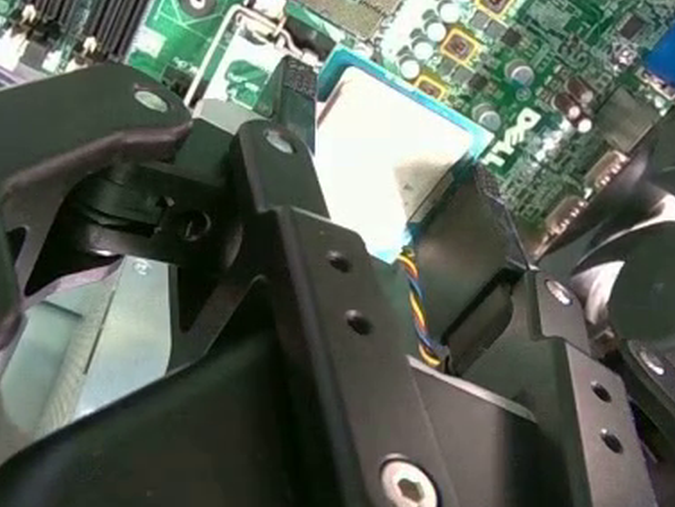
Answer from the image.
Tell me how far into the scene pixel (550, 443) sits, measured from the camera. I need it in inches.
3.6 in
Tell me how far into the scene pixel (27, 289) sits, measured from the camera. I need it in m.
0.097 m
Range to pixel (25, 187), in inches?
3.3 in
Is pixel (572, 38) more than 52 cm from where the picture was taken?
no
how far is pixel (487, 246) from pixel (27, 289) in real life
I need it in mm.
85 mm
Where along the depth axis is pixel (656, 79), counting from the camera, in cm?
25.3 cm
